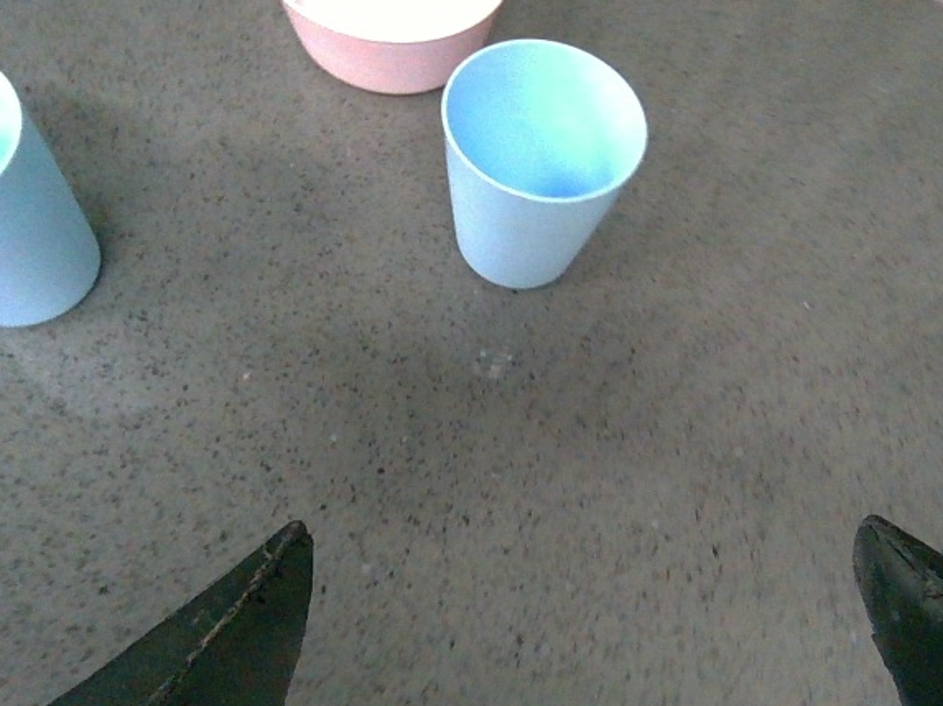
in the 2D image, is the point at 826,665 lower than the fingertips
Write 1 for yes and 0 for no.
1.
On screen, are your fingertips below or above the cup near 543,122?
In the picture, the fingertips are below the cup near 543,122.
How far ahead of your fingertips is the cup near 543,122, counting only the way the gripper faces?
I'd say 22.2 centimeters.
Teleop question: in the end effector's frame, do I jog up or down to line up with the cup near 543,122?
Go up.
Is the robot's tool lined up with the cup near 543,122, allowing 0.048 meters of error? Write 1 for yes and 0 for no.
1
